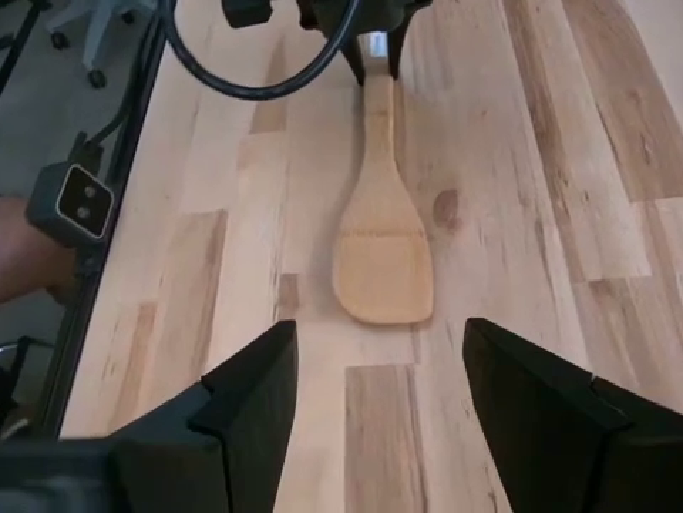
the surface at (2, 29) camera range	2.268 metres
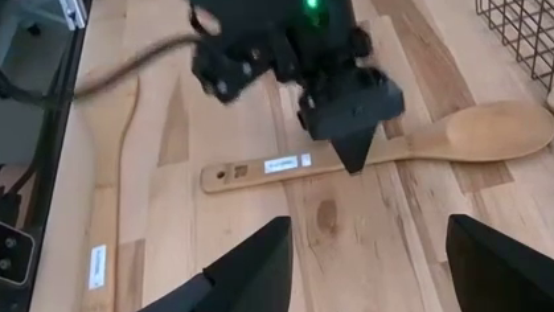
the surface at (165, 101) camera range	0.463 metres
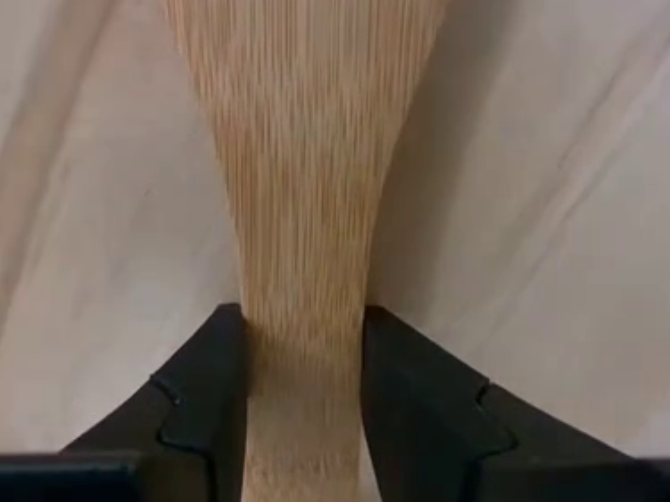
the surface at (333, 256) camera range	0.096 metres
